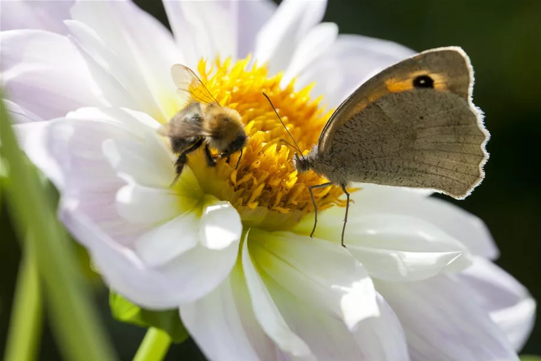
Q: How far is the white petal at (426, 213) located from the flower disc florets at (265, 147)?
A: 30mm.
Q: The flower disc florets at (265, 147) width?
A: 24mm.
